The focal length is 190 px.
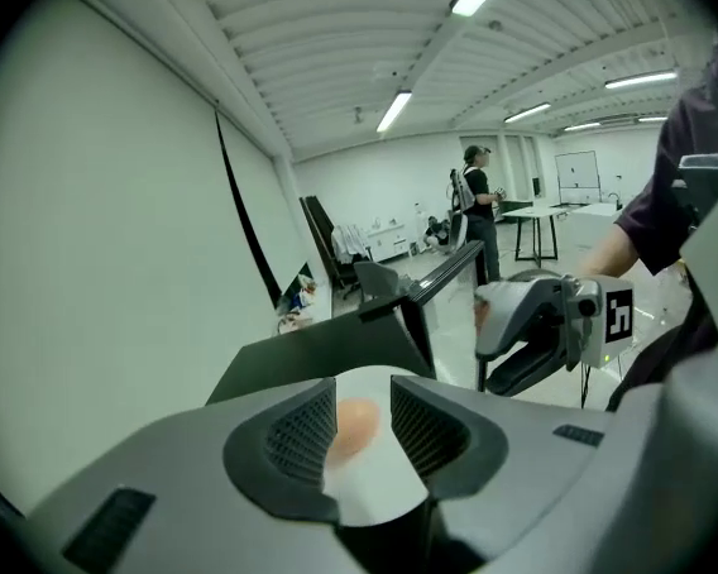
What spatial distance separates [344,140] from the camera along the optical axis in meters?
3.479

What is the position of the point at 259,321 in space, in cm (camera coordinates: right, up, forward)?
(-70.8, -24.9, 127.4)

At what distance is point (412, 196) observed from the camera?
13.372ft

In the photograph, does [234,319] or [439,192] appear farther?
[439,192]

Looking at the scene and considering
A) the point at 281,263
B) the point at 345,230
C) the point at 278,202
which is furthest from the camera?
the point at 345,230

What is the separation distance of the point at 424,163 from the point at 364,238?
2620 millimetres

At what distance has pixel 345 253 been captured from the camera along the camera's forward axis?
3.193m

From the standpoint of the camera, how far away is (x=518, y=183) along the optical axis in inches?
166.72

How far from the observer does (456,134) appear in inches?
147.58

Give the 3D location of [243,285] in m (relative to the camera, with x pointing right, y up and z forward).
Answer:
(-0.780, 0.011, 1.185)

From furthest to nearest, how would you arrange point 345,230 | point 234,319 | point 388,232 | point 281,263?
point 388,232, point 345,230, point 281,263, point 234,319

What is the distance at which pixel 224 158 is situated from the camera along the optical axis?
1.183 m

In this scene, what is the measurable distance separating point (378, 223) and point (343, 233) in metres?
1.396

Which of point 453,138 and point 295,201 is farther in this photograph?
point 453,138

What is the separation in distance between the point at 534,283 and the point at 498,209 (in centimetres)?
586.5

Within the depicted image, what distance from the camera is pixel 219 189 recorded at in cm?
108.1

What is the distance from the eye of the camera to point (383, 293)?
6.009 feet

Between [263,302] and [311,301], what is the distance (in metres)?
1.025

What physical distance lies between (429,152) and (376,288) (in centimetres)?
409.6

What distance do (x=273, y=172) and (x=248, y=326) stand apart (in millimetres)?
2611

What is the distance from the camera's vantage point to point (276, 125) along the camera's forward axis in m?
2.183

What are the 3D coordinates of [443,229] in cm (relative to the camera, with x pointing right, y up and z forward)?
(162.1, 111.6, 340.5)

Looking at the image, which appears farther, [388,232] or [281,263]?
[388,232]
